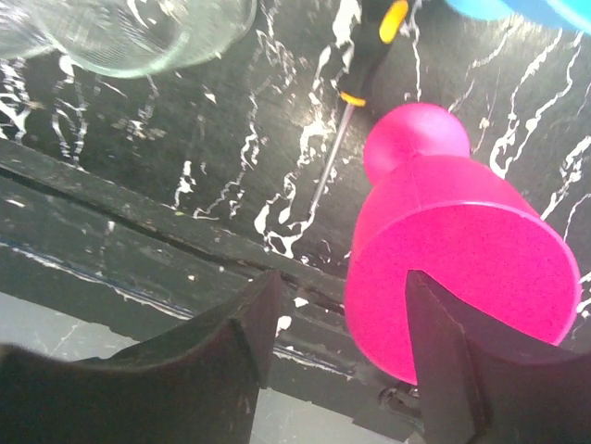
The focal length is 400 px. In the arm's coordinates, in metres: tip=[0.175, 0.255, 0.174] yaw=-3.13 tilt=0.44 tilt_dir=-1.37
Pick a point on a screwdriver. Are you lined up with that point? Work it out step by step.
Screwdriver: at (362, 65)
Spot straight below the gripper: (353, 157)
Gap right in the image ~ 0.007 m
Gap up in the image ~ 0.063 m
Image right, in the arm's axes = (cos(yaw), sin(yaw)) = (cos(-3.13), sin(-3.13)) = (-1.000, -0.012)
Image up, in the arm's axes = (-sin(yaw), cos(yaw)) = (0.012, -1.000)
Move = gap right * image right + gap up * image up = 0.007 * (-1.000, -0.012) + 0.063 * (0.012, -1.000) = (-0.006, -0.063) m
Target = tip + move = (0.175, 0.255) + (-0.006, -0.063) = (0.169, 0.192) m
Length of the move = sqrt((-0.006)**2 + (-0.063)**2) = 0.063 m
Lined up (within 0.02 m)? 0.063 >= 0.02, so no
